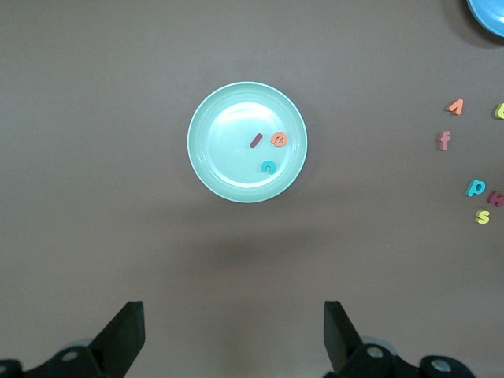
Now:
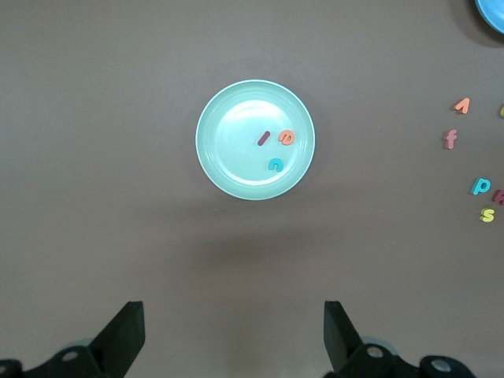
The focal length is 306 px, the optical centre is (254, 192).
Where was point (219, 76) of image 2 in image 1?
[210, 79]
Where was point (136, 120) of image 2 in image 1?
[128, 122]
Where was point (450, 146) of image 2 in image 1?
[444, 148]
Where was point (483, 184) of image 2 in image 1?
[478, 186]
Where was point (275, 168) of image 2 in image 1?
[267, 170]
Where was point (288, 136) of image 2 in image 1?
[280, 138]
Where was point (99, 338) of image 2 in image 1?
on the gripper
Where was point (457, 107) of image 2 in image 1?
[450, 108]
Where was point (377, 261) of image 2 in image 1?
[372, 263]
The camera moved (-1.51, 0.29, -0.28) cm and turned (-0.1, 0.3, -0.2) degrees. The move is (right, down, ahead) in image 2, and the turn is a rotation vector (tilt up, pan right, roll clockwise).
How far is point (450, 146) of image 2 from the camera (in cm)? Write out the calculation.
In image 1: (444, 148)
Lens distortion: small
With the camera's turn undone = (444, 148) rotated by (0.1, -0.3, 0.2) degrees = (442, 148)
Shift in x = 442 - 450 = -8 px, too small to triangulate
Depth by eye ≈ 53.2 cm
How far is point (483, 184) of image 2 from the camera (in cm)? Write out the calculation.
In image 1: (478, 186)
Lens distortion: small
With the camera's turn undone = (478, 186) rotated by (0.1, -0.3, 0.2) degrees = (476, 186)
Shift in x = 476 - 483 = -7 px, too small to triangulate
Depth by eye ≈ 54.7 cm
